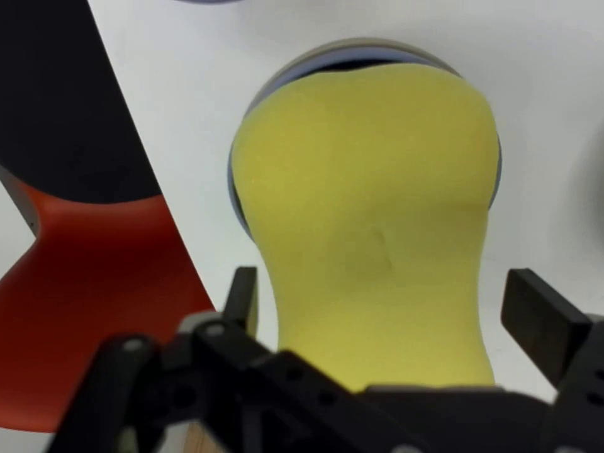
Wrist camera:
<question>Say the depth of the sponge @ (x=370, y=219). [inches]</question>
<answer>8.6</answer>
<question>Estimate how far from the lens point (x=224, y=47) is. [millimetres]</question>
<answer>313</answer>
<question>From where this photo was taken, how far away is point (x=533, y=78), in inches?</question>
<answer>12.2</answer>
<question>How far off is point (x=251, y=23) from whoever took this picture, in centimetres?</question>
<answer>30.4</answer>
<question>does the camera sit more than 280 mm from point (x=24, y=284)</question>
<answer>yes</answer>
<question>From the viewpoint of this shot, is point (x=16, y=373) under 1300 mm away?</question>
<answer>yes</answer>
